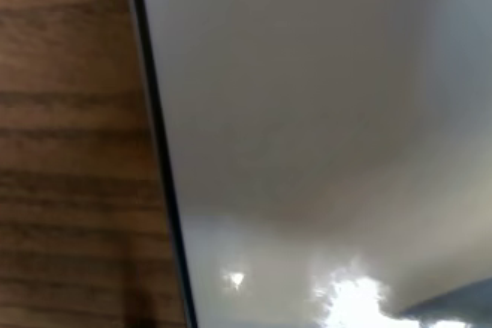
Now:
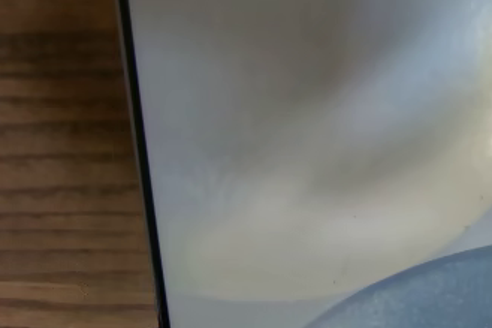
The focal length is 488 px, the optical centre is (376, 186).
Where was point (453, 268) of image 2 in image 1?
moved
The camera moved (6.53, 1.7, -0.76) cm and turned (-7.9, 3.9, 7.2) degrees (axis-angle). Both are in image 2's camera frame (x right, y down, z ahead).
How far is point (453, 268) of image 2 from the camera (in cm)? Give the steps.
Same point in image 1: it moved, so can't triangulate
Depth ≈ 7.8 cm
